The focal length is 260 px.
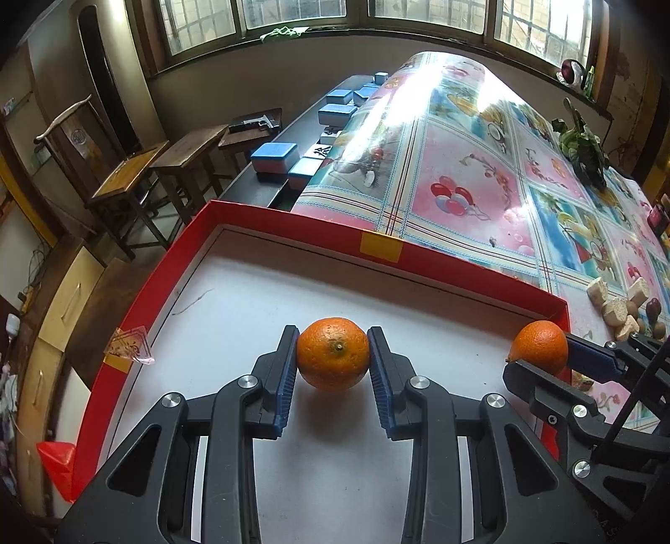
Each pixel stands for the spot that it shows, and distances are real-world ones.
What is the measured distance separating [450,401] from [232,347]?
119 mm

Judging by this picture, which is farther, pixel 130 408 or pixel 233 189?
pixel 233 189

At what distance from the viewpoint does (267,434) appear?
6.6 cm

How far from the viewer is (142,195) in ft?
3.156

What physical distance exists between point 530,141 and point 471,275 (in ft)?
1.105

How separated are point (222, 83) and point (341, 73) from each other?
672mm

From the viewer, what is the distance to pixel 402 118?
0.231 metres

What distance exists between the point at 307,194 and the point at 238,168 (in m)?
1.024

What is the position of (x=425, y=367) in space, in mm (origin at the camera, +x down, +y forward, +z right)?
(52, 130, 52)

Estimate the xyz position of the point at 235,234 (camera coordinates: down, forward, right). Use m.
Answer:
(-0.030, 0.184, -0.073)

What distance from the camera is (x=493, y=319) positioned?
14.4 cm

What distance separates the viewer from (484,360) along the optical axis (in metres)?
0.130

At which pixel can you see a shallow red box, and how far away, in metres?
(259, 214), 0.166 metres

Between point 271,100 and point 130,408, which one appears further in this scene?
point 271,100

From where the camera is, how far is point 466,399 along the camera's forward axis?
71 millimetres

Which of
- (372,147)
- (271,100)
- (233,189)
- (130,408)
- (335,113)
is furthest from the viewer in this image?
(271,100)

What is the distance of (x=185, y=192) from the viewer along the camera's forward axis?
1209mm

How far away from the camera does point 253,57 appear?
916mm
